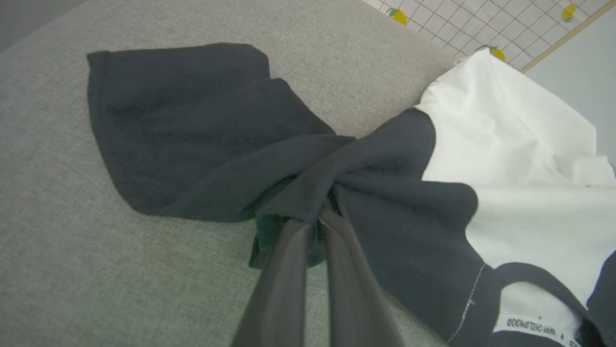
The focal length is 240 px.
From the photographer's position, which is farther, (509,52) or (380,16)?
(509,52)

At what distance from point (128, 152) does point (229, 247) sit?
0.08 m

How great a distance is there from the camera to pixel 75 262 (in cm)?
11.0

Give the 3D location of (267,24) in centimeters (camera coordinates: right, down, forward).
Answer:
(-3.8, -13.8, 23.0)

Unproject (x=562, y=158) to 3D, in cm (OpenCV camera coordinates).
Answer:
(28.1, -0.7, 24.5)

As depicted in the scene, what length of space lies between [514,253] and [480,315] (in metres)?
0.07

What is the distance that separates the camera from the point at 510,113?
251 mm

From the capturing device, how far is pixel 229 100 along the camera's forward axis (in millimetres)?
167

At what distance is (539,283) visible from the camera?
0.576 feet

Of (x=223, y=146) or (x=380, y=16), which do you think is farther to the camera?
(x=380, y=16)

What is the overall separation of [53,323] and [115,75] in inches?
5.46

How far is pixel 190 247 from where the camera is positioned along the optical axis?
0.13 m

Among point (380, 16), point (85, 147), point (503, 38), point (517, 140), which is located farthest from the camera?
point (503, 38)

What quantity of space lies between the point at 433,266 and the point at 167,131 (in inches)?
7.66

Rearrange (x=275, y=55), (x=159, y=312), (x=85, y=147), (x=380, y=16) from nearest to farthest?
(x=159, y=312)
(x=85, y=147)
(x=275, y=55)
(x=380, y=16)

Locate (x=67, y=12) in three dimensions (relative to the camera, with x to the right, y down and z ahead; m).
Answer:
(-0.184, -0.118, 0.171)

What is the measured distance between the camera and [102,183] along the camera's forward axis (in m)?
0.13

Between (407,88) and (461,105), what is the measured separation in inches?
2.32

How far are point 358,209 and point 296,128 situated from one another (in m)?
0.07

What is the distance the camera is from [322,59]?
0.22 m

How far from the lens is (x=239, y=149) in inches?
6.32

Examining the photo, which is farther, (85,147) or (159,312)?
(85,147)

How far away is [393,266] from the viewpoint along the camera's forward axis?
0.499ft
